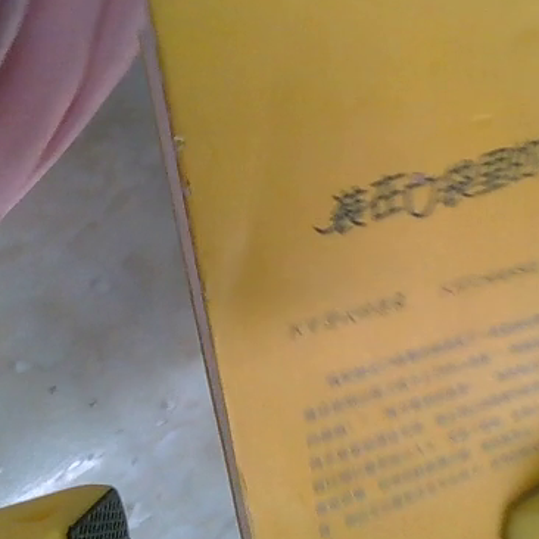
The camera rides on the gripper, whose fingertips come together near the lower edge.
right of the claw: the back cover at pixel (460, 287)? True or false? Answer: true
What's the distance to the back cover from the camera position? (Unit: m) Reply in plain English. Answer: Maybe 0.149 m.
